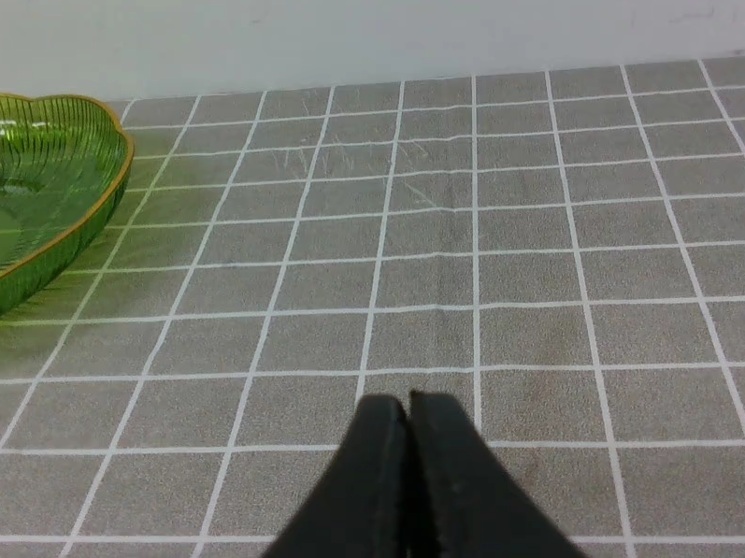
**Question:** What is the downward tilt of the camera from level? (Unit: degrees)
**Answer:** 38°

